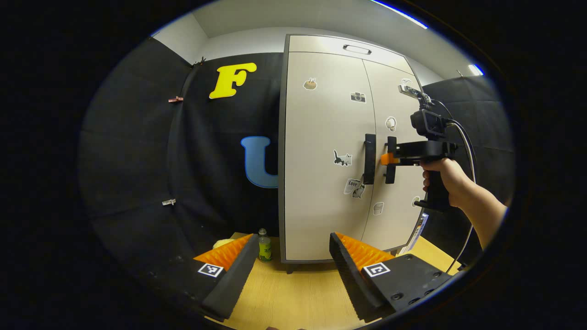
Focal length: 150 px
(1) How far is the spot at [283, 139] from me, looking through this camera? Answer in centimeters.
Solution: 37.1 cm.
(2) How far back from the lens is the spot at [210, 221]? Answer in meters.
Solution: 0.777 m.
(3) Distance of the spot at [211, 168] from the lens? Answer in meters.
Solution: 0.740 m.
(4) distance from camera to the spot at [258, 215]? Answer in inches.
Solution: 31.3 in.
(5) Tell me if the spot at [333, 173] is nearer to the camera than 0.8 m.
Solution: Yep.
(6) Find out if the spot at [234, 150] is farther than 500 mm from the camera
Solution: Yep.
